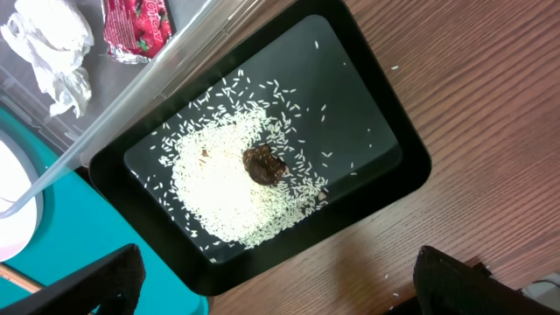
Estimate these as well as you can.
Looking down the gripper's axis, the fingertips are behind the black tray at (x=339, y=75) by 196 millimetres.
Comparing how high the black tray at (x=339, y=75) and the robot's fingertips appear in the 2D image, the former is higher.
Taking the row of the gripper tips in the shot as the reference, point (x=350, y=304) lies below it.
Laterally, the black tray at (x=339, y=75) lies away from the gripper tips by 55 millimetres to the right.
